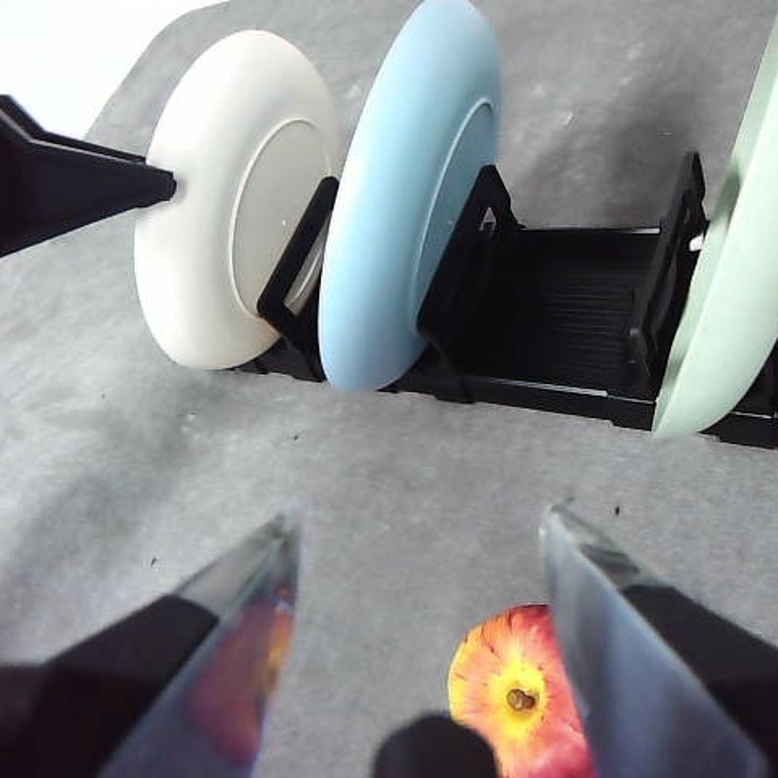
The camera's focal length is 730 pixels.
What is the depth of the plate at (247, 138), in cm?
40.2
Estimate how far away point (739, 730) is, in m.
0.063
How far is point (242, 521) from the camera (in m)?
0.454
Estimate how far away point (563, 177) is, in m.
0.475
